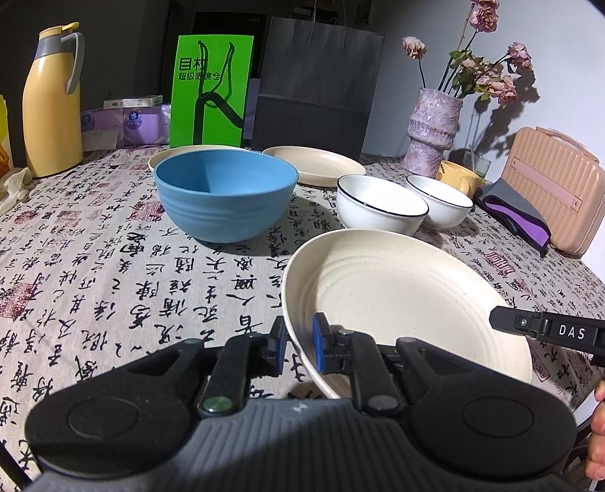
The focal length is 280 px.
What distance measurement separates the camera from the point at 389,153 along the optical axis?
1605mm

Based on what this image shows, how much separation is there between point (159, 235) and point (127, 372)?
25.6cm

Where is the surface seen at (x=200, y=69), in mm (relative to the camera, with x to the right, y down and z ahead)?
(-226, -408, 510)

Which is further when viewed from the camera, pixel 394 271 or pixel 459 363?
pixel 394 271

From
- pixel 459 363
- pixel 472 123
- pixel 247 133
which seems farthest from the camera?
pixel 472 123

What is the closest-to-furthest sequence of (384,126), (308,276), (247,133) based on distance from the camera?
(308,276) → (247,133) → (384,126)

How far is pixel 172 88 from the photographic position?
0.522 metres

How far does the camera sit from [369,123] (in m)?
1.864

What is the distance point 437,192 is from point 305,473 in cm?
49.8

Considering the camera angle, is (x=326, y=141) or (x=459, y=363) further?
(x=326, y=141)

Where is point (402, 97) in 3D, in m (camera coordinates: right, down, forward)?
(0.613, -0.935, 1.449)

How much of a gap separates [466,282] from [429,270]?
0.039 metres

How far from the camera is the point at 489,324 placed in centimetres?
20.1

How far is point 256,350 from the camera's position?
9.7 cm

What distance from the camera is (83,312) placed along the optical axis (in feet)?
0.580

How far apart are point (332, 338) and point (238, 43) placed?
2.110 feet

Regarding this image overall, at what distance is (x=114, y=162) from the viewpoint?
1.560 ft

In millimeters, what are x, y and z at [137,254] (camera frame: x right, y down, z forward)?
(-164, 3, 251)

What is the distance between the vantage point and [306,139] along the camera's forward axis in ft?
2.050

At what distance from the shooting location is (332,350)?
0.105 meters

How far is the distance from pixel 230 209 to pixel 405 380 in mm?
194

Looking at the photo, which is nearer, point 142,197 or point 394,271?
point 394,271

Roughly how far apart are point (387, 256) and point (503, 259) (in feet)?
0.906
